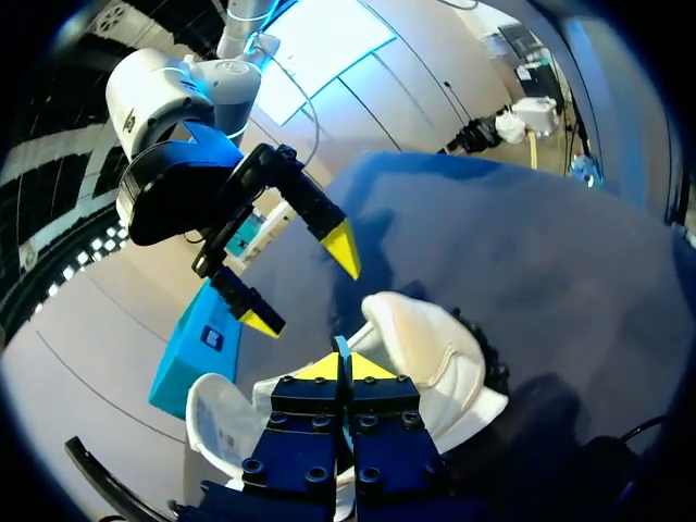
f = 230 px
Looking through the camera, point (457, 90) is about 1.58 meters away.
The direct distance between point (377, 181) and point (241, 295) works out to 0.47 meters.
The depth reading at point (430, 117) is 1.77 meters.
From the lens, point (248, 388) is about 0.35 meters away.
